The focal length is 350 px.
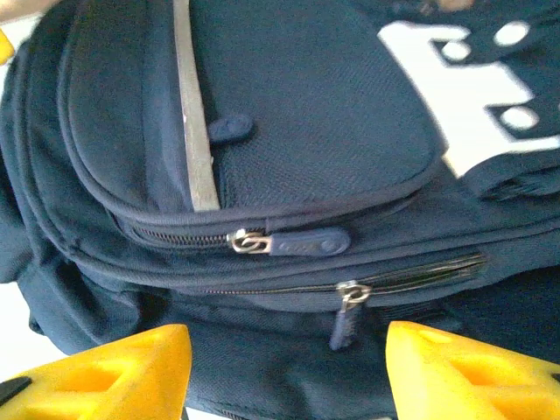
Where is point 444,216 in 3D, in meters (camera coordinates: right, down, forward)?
(0.068, 0.001, 0.142)

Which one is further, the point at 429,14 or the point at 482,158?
the point at 429,14

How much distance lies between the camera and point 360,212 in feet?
0.448

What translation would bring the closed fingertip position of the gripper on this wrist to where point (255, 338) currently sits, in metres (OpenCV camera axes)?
(-0.013, 0.021, 0.060)

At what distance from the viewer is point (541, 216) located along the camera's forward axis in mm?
142

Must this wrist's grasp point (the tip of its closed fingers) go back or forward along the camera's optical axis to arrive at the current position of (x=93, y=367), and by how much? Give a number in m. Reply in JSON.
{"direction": "back", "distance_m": 0.022}

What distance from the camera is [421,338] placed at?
0.079 meters

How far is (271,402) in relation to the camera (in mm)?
140

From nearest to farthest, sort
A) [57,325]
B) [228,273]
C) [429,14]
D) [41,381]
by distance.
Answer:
[41,381] → [228,273] → [57,325] → [429,14]

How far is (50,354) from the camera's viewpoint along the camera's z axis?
8.30 inches

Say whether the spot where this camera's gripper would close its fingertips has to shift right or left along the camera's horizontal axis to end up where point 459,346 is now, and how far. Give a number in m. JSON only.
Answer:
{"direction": "right", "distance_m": 0.036}

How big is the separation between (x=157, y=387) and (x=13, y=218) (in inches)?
6.72

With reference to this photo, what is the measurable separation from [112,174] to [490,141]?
0.162 m

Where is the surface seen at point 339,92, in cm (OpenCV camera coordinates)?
(2.9, -5.9, 16.8)

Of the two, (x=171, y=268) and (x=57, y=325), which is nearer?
(x=171, y=268)

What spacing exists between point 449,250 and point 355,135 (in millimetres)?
62

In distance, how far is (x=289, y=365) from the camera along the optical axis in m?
0.147

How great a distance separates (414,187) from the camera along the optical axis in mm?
132

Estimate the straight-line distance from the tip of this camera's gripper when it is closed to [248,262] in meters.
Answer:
0.048

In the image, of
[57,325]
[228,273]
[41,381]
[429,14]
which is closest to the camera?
[41,381]

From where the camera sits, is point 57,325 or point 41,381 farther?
point 57,325

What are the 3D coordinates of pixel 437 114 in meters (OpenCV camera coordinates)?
(0.076, -0.048, 0.166)

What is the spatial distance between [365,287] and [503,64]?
0.503 ft

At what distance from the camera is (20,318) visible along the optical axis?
0.226 m

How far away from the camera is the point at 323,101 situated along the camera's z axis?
0.543 ft

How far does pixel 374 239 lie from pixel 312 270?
2.8 centimetres

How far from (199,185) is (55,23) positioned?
6.00 inches
